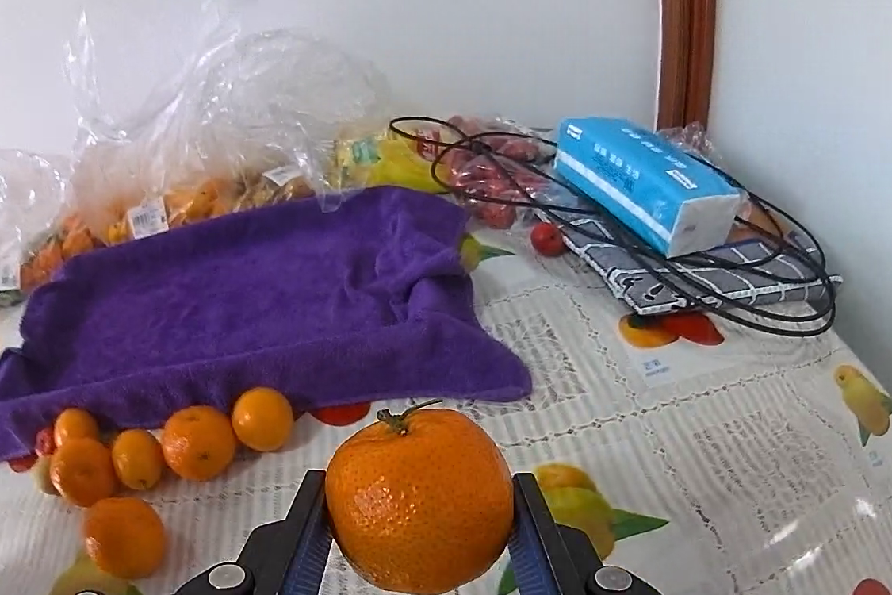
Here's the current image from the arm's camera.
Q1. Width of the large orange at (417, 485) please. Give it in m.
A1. 0.04 meters

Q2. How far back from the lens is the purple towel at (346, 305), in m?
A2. 0.34 meters

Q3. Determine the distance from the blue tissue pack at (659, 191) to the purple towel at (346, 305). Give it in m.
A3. 0.25 meters

